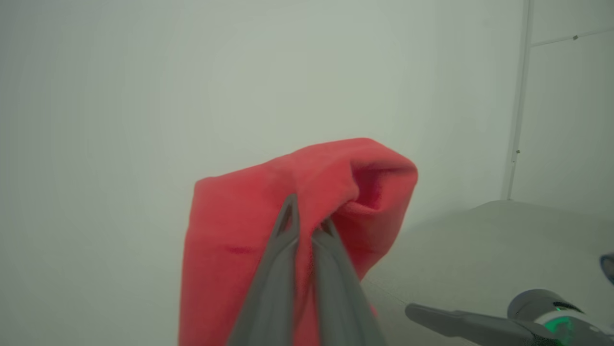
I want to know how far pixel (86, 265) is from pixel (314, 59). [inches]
approx 26.1in
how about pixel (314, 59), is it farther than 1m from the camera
nope
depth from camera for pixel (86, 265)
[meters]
Close to 0.423m.
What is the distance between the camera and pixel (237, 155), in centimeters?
Around 53.9cm.
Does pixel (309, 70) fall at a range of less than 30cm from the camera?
nope
